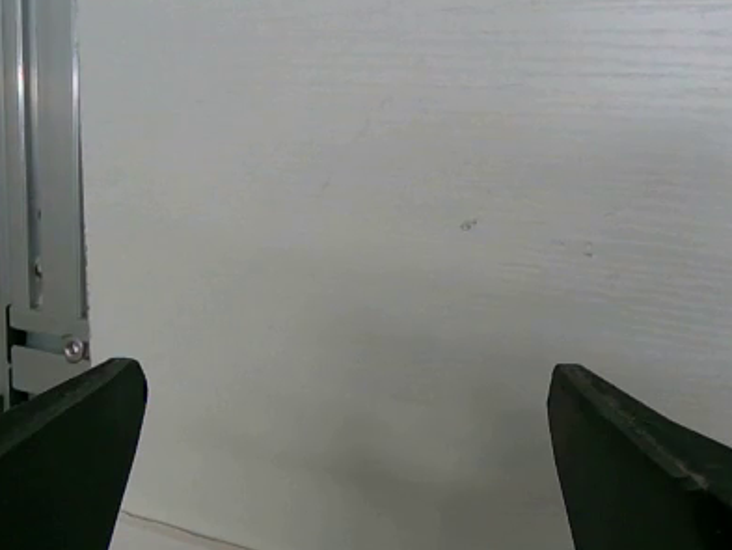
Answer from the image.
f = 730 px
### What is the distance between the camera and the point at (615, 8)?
20.6 cm from the camera.

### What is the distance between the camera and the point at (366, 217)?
24.5 cm from the camera.

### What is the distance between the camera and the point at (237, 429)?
27.8 cm from the camera.

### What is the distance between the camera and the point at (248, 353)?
27.1 cm from the camera.

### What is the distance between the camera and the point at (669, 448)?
9.6 cm from the camera.

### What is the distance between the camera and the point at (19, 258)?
33.4 cm from the camera.

